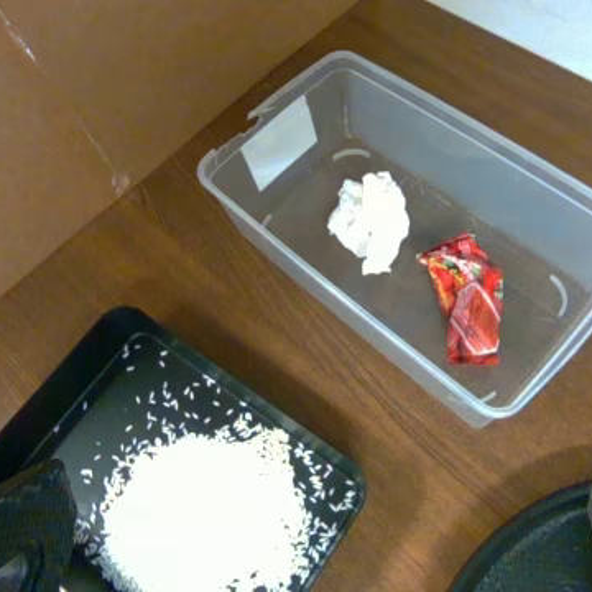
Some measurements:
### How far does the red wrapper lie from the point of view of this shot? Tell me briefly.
The red wrapper sits 17.4 inches from the camera.

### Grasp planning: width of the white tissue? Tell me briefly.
The width across the white tissue works out to 2.7 inches.

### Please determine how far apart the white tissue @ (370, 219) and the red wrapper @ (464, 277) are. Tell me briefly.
The distance from the white tissue @ (370, 219) to the red wrapper @ (464, 277) is 4.0 inches.

